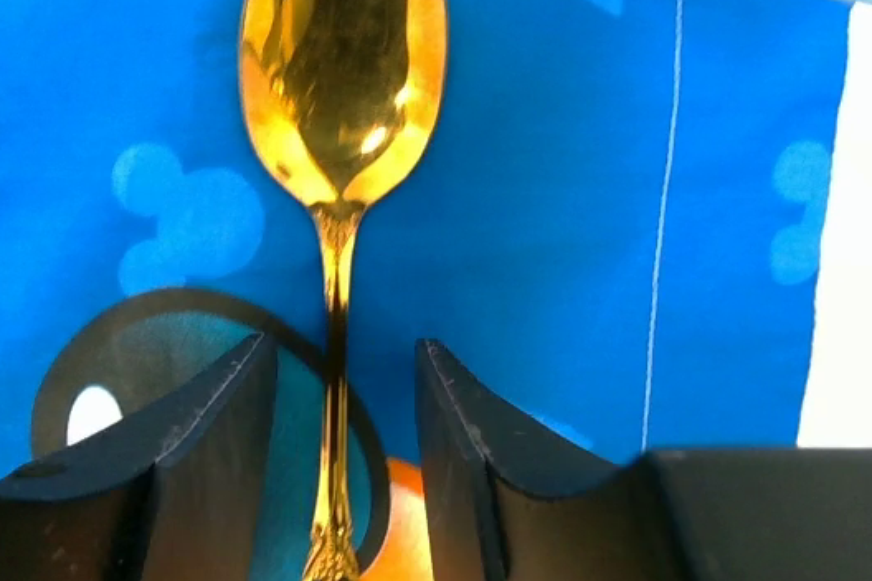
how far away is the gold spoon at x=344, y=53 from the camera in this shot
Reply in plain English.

Looks like 12.5 cm.

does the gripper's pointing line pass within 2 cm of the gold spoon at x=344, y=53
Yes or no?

no

